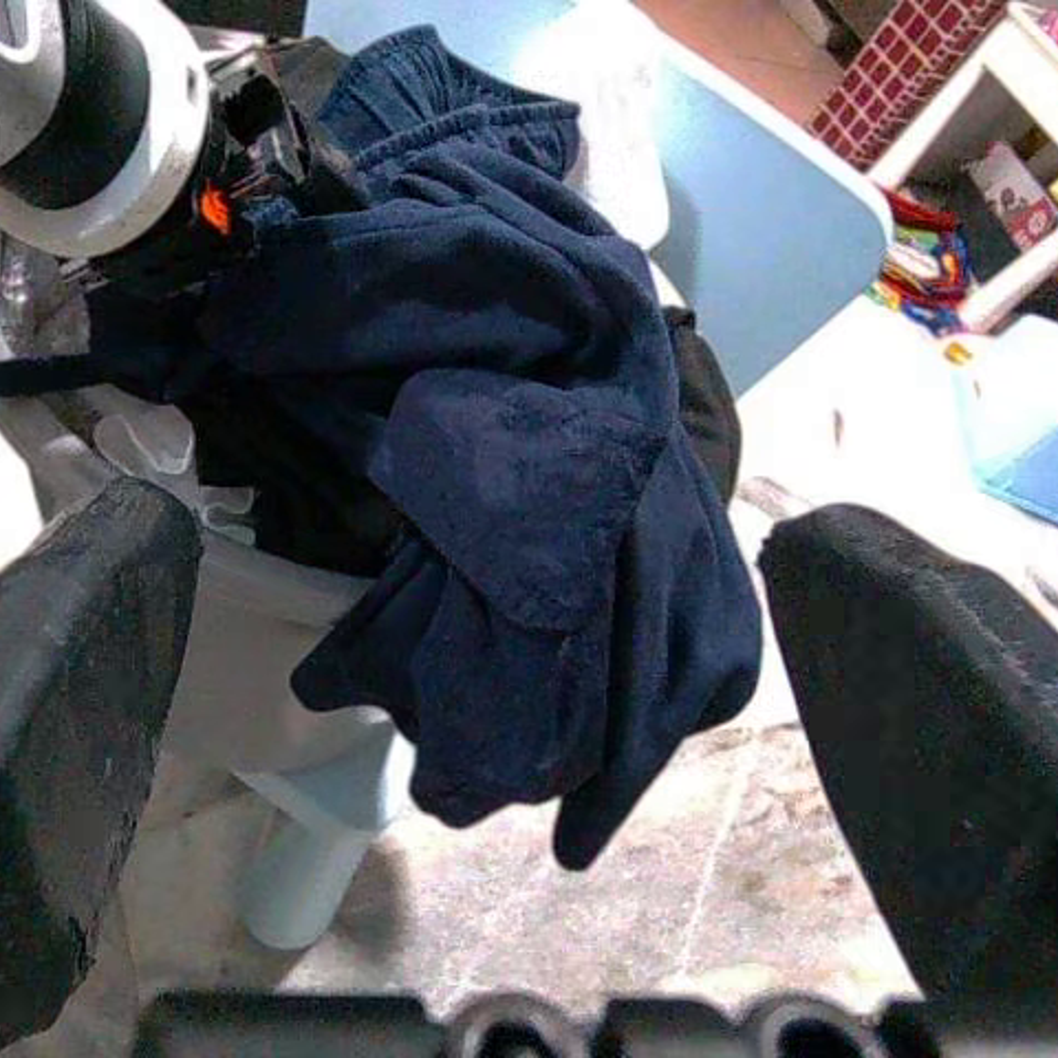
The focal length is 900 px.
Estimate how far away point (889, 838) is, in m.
0.081
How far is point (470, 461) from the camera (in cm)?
24.3
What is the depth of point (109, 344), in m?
0.295
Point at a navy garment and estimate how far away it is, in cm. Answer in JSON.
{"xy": [461, 331], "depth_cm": 26.1}
